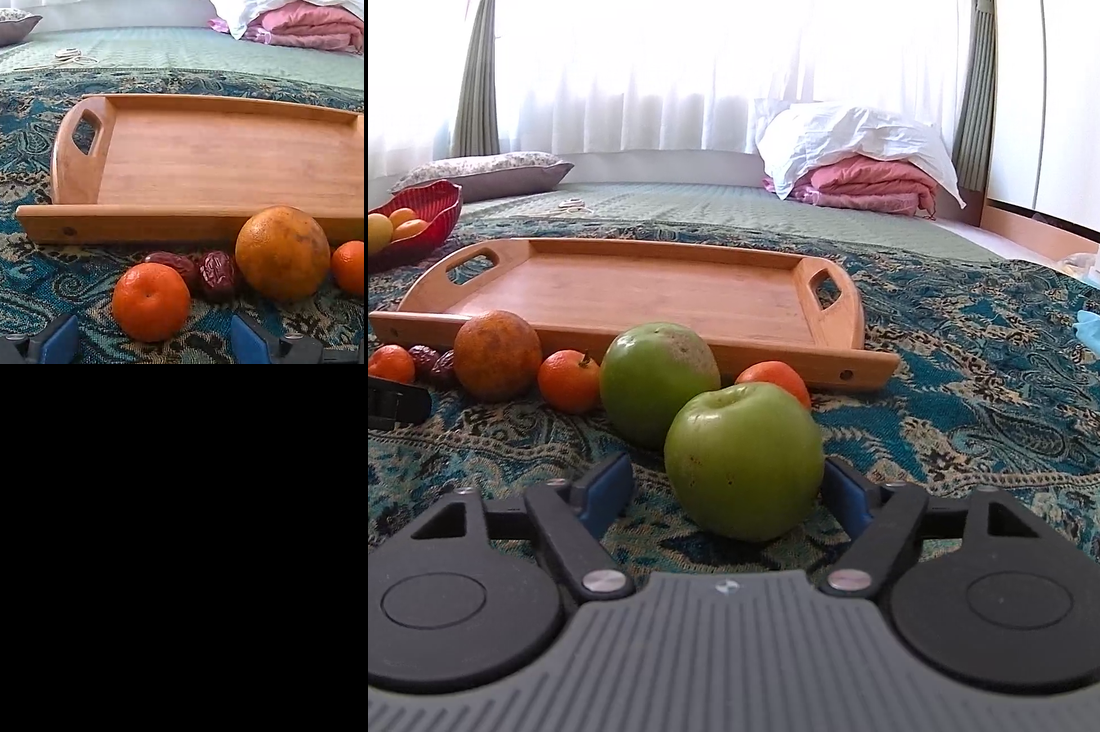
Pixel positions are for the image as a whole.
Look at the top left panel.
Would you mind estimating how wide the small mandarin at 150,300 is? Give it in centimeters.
Close to 4 centimeters.
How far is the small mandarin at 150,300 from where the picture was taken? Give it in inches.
It's about 6 inches away.
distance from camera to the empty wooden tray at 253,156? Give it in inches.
Maybe 12 inches.
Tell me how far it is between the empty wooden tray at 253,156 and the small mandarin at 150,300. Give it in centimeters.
21 centimeters or so.
